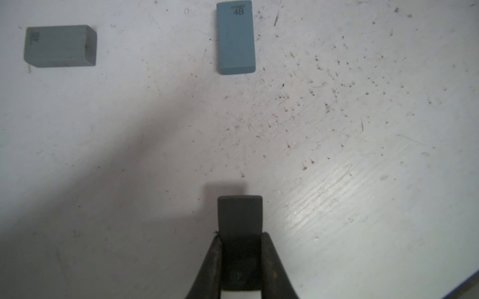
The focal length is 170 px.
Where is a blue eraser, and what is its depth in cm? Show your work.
Pixel: (235, 39)
Edges: (216, 38), (254, 36)
Span in pixels = sqrt((254 - 216)^2 + (38 - 36)^2) = 38 px
Real span: about 2.5 cm
Distance = focal length * real span / span in pixels = 170 * 2.5 / 38 = 11.2 cm
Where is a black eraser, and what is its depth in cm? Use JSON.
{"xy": [239, 220], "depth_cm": 8.9}
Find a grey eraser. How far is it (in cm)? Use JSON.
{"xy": [59, 46], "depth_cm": 11.7}
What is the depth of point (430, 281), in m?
0.107
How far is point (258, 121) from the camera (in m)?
0.118
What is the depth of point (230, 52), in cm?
11.2
